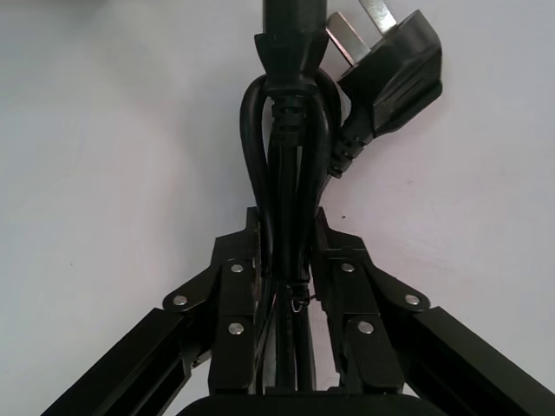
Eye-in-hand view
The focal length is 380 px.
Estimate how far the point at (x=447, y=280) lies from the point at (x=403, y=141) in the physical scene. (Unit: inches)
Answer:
2.6in
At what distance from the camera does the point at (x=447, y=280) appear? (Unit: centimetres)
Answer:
17.0cm
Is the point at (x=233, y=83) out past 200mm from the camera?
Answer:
no
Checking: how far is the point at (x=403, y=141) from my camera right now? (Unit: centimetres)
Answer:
16.1cm
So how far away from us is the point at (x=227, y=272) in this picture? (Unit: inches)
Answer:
4.5in
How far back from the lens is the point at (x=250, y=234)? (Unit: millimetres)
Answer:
139mm
